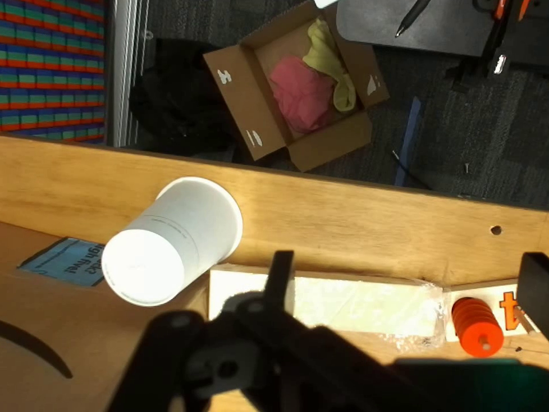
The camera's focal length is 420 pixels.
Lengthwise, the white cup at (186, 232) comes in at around 5.1 inches.
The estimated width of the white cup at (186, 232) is 2.5 inches.
